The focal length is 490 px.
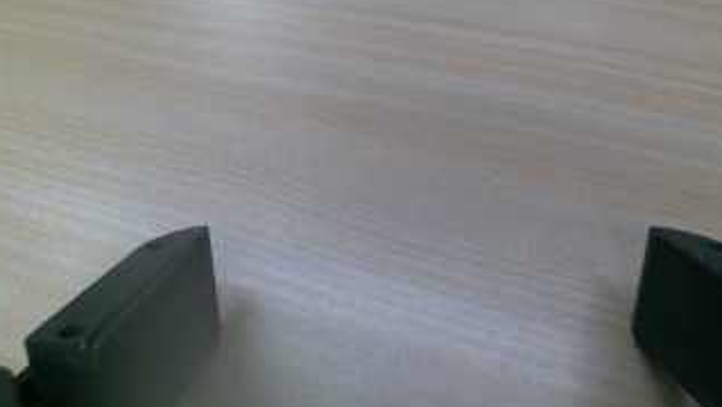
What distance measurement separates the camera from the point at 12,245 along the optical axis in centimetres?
11.2

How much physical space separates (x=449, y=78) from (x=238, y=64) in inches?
2.26

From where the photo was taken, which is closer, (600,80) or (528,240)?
(528,240)

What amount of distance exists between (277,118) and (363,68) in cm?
2.8

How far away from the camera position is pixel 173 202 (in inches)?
4.58

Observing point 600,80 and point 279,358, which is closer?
point 279,358

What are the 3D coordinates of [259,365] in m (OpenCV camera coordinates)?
(-0.020, 0.032, 0.097)

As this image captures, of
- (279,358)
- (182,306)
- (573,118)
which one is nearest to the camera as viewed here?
(182,306)

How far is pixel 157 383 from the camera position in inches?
2.74

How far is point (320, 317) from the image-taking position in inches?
3.98

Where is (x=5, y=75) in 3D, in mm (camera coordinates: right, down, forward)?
(-96, -35, 138)

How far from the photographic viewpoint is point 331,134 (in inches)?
4.89

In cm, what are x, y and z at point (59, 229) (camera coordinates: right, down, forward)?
(-6.8, 0.6, 11.4)

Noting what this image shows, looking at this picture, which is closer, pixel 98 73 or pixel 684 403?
pixel 684 403

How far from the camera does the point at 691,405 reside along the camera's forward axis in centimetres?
8.9

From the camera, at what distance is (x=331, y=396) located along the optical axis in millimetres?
93

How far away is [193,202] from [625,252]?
0.323ft

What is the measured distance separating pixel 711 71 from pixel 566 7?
43 mm

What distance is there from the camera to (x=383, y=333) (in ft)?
0.33

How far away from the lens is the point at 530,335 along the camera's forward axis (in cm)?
9.7

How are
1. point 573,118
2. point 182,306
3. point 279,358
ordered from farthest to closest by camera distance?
point 573,118
point 279,358
point 182,306

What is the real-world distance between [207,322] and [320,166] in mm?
48
